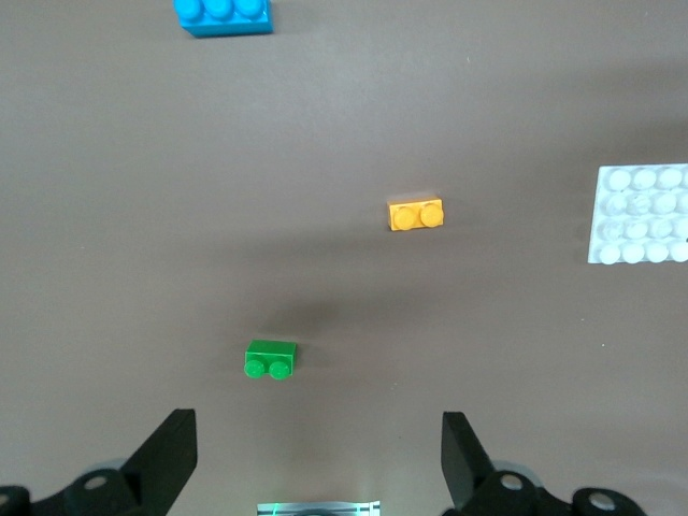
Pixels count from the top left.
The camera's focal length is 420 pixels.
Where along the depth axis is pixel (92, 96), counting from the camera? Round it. about 0.49 m
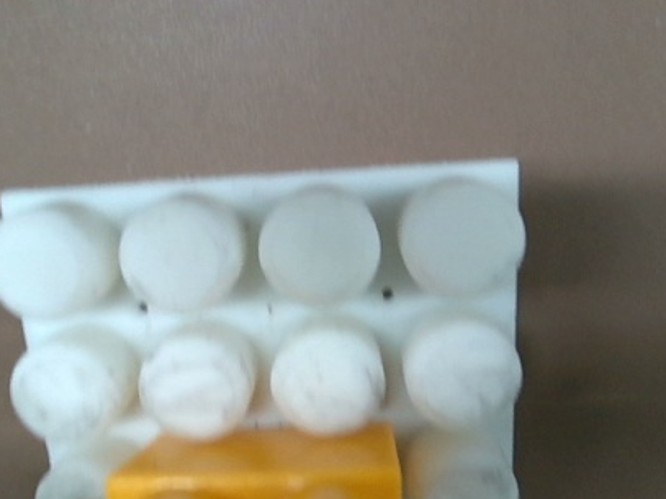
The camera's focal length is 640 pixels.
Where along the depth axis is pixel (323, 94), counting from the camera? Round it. about 0.16 m
